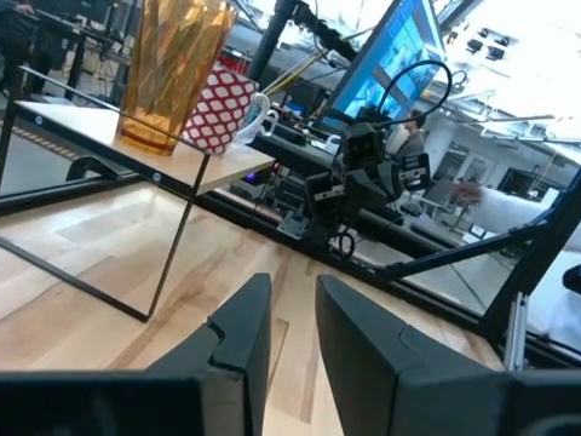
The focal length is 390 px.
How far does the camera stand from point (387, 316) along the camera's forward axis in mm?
79

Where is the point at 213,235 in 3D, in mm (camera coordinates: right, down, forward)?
(-135, 30, 673)

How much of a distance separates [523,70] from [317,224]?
155.43 inches

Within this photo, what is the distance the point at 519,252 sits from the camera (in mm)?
807

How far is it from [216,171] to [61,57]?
174.06 inches

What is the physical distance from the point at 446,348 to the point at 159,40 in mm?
365

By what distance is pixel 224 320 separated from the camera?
7.5 cm

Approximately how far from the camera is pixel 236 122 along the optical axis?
1.794 feet

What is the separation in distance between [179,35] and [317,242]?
0.589 m

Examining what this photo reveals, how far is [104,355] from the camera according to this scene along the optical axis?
340 millimetres

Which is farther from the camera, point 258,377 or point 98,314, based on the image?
point 98,314

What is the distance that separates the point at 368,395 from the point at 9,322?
371mm

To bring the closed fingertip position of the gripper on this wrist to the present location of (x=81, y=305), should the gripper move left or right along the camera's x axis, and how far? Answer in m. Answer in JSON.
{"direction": "left", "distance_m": 0.216}

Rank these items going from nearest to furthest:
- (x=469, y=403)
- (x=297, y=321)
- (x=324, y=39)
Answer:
(x=469, y=403) < (x=297, y=321) < (x=324, y=39)

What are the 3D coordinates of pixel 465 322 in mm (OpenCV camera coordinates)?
(365, 220, 848)

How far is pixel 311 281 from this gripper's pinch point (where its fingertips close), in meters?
0.579

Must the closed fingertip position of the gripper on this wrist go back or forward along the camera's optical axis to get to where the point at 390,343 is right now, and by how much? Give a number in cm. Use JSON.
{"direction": "back", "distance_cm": 4.2}

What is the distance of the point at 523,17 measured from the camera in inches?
147.08

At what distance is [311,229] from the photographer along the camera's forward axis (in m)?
0.872

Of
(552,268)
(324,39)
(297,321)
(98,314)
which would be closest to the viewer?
(98,314)

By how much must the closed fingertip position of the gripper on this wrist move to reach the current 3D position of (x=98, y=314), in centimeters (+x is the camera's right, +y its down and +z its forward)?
(-19.8, 7.9, 27.5)

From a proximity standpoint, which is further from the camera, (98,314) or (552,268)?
(552,268)

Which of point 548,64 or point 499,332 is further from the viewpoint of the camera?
point 548,64

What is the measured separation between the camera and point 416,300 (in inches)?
33.60

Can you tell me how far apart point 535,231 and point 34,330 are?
0.824 meters

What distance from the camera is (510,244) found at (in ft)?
2.679

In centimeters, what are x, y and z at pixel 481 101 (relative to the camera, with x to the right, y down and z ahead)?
(188.3, -116.1, 404.8)
